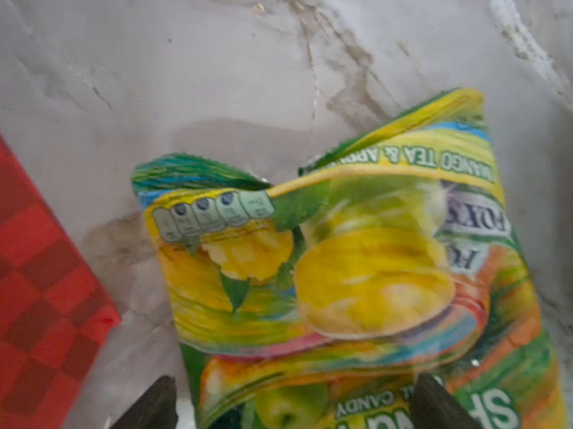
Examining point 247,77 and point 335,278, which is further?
point 247,77

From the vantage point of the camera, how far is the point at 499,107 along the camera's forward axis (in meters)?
0.134

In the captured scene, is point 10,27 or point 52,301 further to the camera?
point 10,27

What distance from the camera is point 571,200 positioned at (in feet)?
0.425

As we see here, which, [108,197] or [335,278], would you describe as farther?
[108,197]

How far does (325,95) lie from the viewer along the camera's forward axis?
134 mm

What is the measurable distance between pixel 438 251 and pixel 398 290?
0.018 meters

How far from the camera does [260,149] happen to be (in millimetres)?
132

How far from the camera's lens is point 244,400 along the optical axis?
9.2 centimetres

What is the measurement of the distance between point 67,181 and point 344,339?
0.127 m

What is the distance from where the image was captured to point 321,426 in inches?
3.50

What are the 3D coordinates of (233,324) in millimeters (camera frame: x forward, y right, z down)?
(95, -17, 33)

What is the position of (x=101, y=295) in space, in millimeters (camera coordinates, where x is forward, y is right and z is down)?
(107, -65, 27)

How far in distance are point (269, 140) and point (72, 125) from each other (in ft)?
0.278

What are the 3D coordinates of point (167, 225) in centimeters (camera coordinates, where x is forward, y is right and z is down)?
(9.8, -3.8, 0.3)

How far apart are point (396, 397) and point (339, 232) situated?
0.162ft

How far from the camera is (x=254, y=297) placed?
3.76 inches

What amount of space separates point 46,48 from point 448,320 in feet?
0.621

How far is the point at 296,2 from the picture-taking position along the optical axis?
0.139 metres

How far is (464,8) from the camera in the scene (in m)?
0.139
